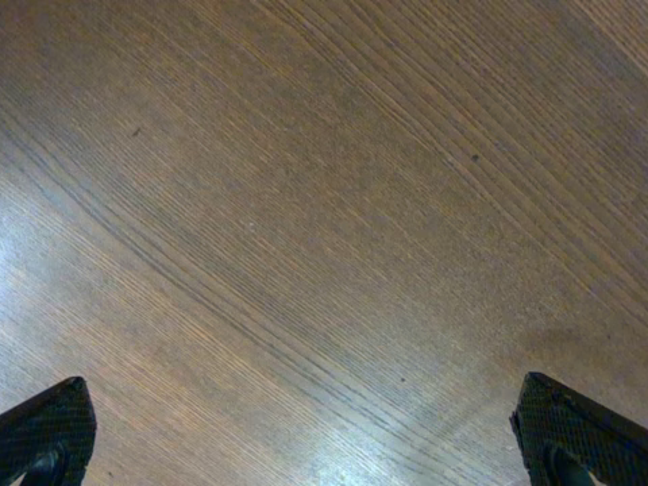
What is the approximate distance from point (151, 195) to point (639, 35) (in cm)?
28.6

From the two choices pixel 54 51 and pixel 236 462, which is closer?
pixel 54 51

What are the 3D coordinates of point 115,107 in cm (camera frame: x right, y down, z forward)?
(-12.3, -8.0, 25.3)

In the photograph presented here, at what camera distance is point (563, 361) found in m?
0.28

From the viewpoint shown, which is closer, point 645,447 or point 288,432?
point 645,447

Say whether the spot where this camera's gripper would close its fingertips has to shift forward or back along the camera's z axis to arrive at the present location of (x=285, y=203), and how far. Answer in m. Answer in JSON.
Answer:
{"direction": "forward", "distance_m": 0.168}

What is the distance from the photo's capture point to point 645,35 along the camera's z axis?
23.7 centimetres

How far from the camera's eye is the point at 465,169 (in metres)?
0.26

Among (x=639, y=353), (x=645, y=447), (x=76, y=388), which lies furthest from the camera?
(x=639, y=353)

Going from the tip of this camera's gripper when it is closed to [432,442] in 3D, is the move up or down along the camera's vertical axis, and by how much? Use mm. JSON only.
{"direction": "down", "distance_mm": 101}

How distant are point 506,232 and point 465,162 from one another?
0.162 ft

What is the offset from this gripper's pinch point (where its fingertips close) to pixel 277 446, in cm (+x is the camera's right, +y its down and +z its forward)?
(-2.8, 10.7, 20.7)

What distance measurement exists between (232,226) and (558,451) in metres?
0.21

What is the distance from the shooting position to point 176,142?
0.842 feet

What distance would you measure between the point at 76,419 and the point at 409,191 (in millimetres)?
210

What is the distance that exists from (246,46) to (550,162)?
7.25 inches

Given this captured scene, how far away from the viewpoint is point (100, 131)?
0.840 ft

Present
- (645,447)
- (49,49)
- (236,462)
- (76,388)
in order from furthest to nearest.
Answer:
(236,462), (49,49), (76,388), (645,447)

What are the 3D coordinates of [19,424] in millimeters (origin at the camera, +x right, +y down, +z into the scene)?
(-51, 30, 70)

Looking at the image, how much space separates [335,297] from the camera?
27.6cm

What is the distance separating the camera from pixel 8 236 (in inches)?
10.74

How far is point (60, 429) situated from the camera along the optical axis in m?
0.08

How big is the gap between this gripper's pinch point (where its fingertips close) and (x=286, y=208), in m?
0.18

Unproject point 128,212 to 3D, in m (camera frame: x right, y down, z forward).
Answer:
(-0.121, -0.019, 0.267)

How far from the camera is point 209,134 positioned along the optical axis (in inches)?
10.03

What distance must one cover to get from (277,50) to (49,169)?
0.16 m

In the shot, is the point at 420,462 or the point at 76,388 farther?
the point at 420,462
